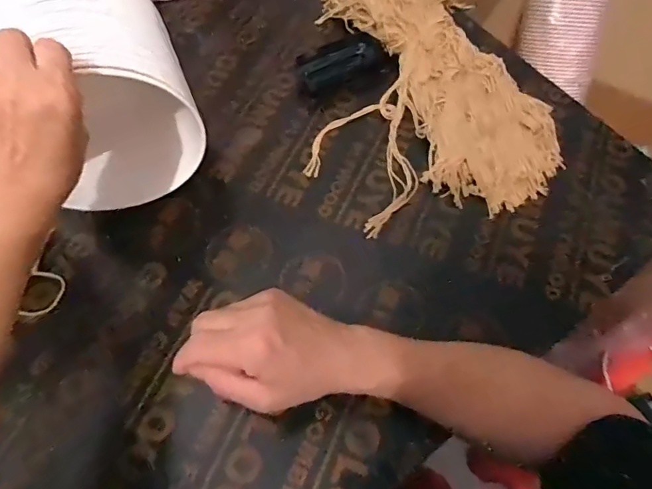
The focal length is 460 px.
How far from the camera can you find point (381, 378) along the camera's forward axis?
33.1 centimetres

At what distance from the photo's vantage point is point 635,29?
3.376 ft

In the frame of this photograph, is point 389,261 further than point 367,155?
No

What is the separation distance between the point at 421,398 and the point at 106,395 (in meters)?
0.272

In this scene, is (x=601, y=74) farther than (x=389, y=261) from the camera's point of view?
Yes

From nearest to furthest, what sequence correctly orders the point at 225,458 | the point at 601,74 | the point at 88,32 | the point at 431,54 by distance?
the point at 225,458
the point at 88,32
the point at 431,54
the point at 601,74

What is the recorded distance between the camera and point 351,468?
1.241 feet

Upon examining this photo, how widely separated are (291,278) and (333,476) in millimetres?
179

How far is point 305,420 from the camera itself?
15.56 inches

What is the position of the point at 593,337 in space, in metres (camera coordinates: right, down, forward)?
(0.455, 0.158, 0.741)

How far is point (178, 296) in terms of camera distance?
454mm

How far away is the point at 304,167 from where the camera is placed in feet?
1.695

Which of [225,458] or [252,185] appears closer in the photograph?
[225,458]

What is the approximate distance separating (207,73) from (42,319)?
0.335 m

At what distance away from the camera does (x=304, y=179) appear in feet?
1.672

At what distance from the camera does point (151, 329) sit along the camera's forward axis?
44.3 cm

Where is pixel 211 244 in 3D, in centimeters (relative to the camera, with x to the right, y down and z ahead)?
(-11.5, 0.0, 47.4)

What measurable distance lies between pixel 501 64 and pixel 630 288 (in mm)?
460

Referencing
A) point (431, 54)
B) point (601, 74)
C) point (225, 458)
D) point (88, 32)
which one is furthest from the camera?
point (601, 74)

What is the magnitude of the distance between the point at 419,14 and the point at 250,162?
285mm

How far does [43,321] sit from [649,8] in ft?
4.200

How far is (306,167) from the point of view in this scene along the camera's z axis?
1.696 feet

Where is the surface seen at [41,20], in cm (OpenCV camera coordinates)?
(-25.7, -20.4, 43.7)
